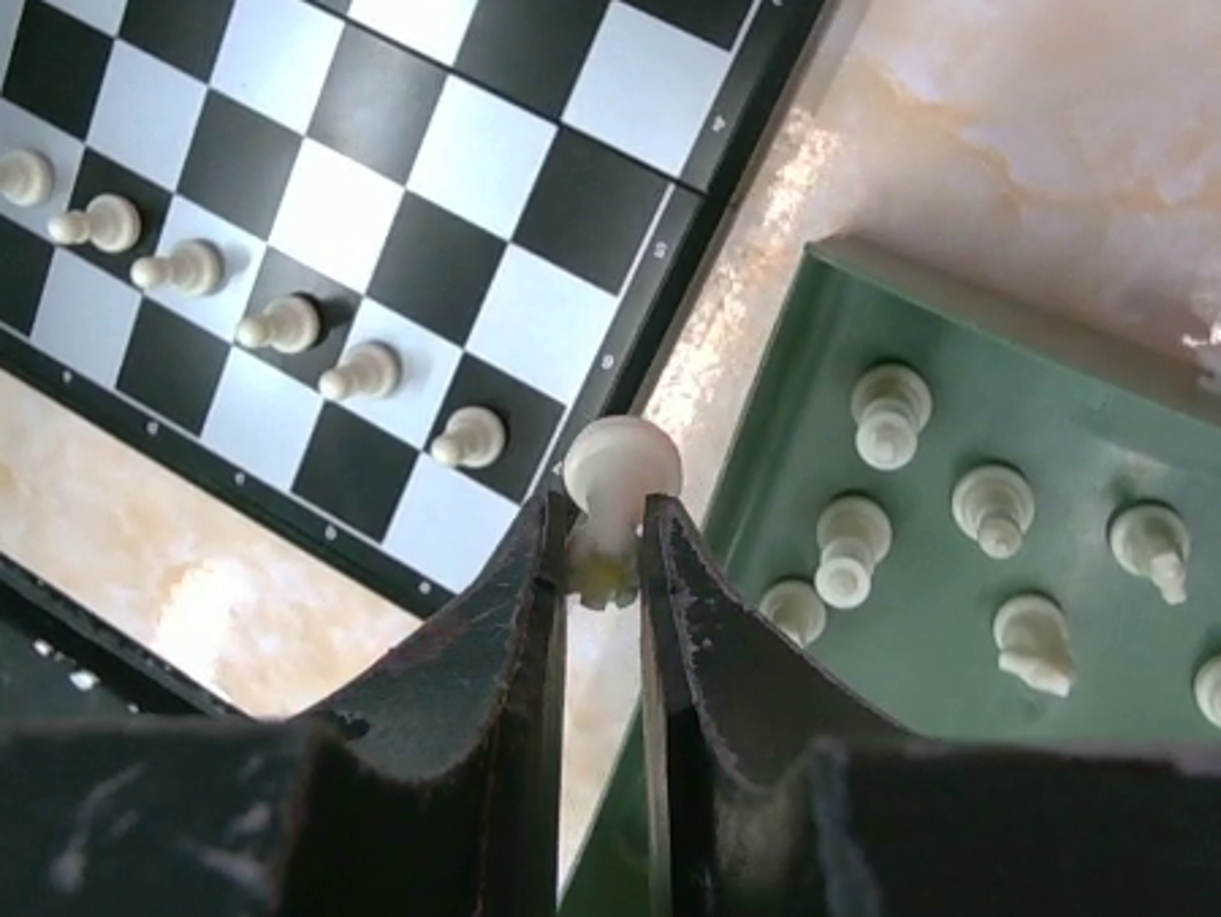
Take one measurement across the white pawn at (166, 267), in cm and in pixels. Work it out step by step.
True size: about 2.4 cm
Edges: (131, 267), (223, 267)
Apparent size = 223 - 131 = 92 px
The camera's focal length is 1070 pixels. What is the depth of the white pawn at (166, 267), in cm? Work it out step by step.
Depth = focal length * true size / apparent size = 1070 * 2.4 / 92 = 27.9 cm
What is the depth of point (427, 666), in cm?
8.7
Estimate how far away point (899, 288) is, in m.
0.202
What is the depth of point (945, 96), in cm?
25.4
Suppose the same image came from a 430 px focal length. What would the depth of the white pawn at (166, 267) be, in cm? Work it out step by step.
Depth = focal length * true size / apparent size = 430 * 2.4 / 92 = 11.2 cm
